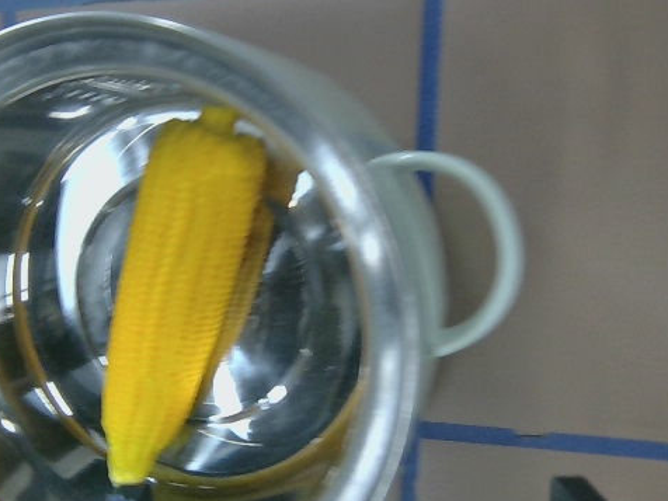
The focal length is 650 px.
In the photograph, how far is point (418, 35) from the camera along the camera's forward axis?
1.108ft

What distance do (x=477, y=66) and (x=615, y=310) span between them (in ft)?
0.47

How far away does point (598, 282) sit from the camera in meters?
0.34

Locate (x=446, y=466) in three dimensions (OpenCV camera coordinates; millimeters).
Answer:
(63, 120, 365)

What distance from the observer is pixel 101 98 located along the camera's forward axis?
0.938 ft

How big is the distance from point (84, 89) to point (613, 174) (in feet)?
0.82

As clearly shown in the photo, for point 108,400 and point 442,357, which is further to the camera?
point 442,357

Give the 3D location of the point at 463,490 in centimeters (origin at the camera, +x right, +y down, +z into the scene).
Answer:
(7.2, 13.4, 36.5)

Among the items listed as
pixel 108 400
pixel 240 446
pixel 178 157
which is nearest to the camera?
pixel 178 157

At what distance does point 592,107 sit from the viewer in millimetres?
327

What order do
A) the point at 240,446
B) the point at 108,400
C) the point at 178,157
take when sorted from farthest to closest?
the point at 240,446 → the point at 108,400 → the point at 178,157

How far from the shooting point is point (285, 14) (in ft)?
1.14

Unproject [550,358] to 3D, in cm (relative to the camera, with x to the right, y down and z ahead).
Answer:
(11.3, 5.7, 34.7)

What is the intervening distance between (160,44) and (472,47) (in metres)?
0.17

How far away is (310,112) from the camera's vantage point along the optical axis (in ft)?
0.72

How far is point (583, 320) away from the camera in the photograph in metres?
0.34

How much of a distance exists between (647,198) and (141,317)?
25.1 cm

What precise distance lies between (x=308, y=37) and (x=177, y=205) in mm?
125

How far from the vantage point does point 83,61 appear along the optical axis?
0.24 m

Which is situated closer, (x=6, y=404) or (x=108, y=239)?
(x=6, y=404)

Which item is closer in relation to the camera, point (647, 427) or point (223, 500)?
point (223, 500)

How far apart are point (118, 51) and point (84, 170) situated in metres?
0.11

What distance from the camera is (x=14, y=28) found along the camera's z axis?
238 millimetres
